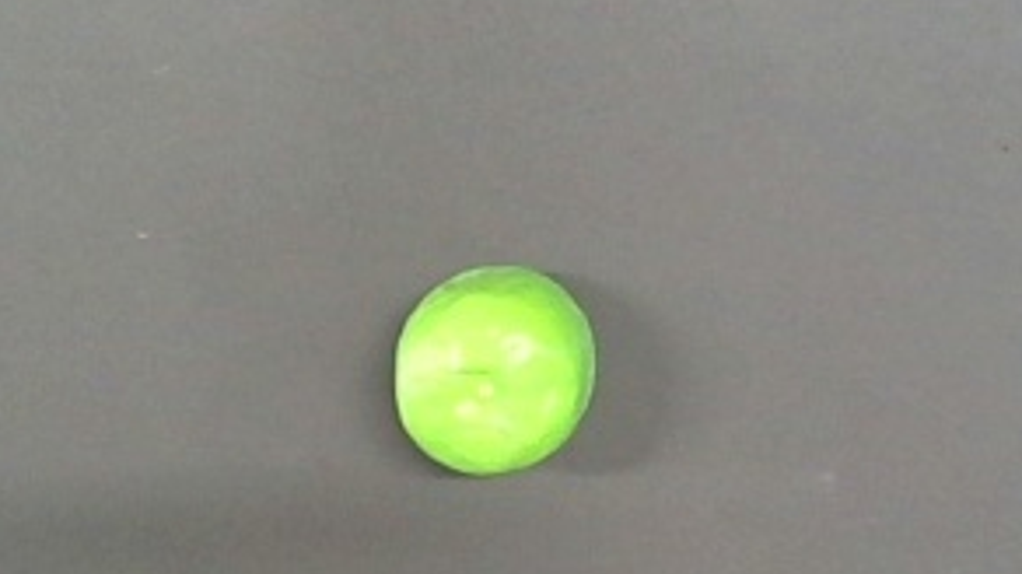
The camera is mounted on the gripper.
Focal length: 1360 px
> How wide is the apple, so I know how far to open the claw?
Options: 7.4 cm | 5.0 cm | 10.9 cm
7.4 cm
